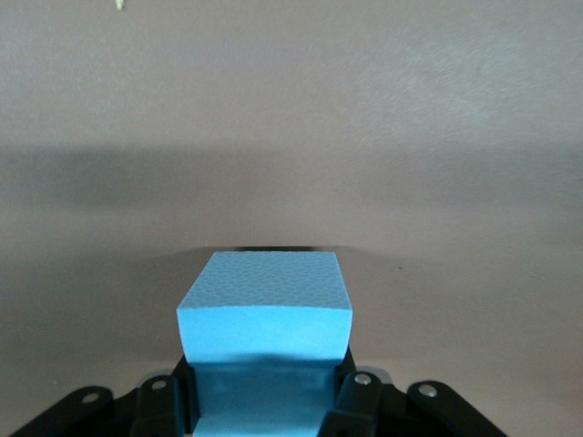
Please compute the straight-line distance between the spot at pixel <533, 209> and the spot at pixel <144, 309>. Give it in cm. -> 21.8 centimeters
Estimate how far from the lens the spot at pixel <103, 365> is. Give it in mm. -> 202 millimeters
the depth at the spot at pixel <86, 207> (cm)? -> 17.9 centimeters
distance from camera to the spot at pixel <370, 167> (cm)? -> 17.9 centimeters
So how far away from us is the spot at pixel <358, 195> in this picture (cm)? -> 18.2 centimeters
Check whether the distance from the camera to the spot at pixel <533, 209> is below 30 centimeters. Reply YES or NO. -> YES
